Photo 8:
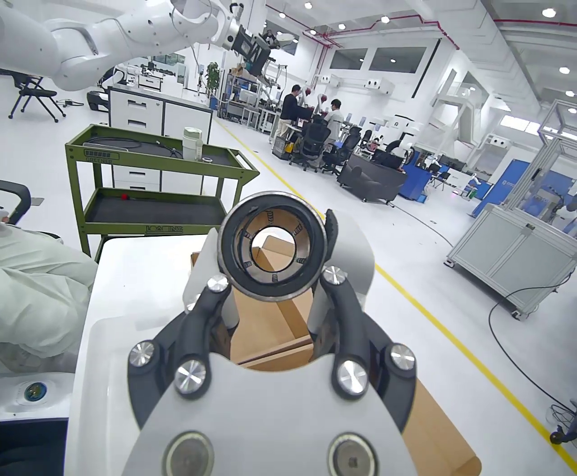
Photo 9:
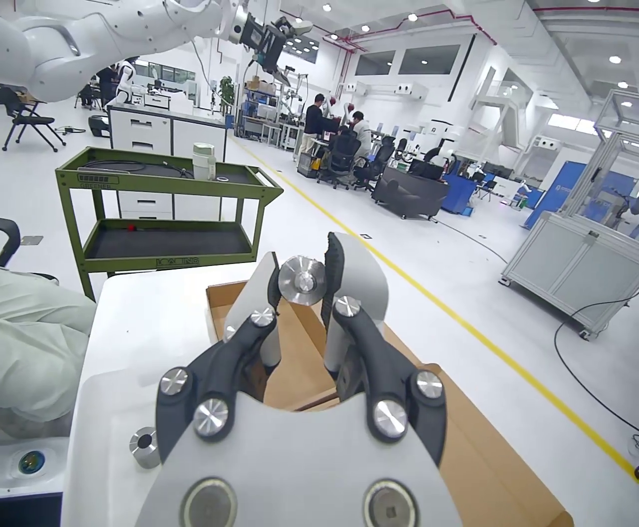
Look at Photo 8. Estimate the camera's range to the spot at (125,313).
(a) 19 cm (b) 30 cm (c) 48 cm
(c)
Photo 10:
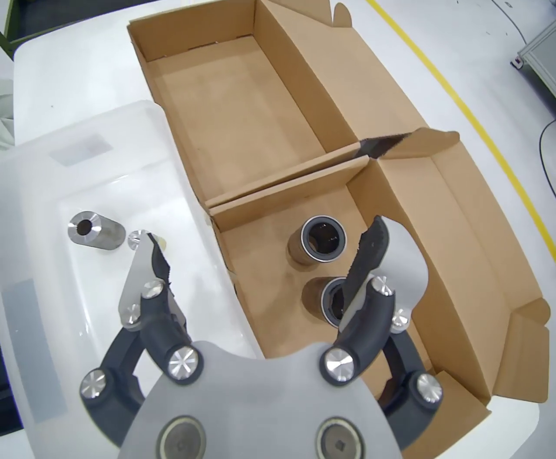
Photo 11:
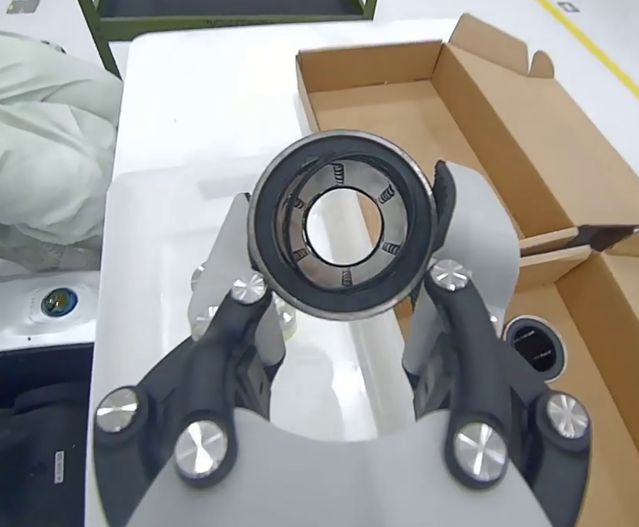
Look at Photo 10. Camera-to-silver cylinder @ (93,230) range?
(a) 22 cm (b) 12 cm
(a)
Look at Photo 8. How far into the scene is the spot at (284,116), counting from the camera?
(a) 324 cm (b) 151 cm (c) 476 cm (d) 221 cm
(c)
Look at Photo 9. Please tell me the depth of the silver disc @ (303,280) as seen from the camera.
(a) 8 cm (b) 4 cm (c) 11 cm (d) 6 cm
(c)
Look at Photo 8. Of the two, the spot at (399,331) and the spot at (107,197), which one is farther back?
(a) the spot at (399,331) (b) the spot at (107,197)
(a)
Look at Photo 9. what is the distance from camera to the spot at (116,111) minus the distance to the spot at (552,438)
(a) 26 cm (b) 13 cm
(a)
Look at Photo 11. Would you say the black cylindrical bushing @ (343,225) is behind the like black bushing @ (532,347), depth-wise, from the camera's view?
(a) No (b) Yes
(b)
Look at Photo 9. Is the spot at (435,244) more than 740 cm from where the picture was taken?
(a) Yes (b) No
(b)
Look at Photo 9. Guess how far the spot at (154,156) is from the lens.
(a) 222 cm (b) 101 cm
(b)
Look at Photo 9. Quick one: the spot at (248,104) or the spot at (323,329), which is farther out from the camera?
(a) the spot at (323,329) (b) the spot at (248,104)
(b)
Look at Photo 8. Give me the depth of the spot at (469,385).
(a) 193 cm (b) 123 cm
(b)
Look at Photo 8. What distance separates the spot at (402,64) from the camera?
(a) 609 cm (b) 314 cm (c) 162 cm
(a)
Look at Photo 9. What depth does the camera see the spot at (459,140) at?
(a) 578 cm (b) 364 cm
(b)
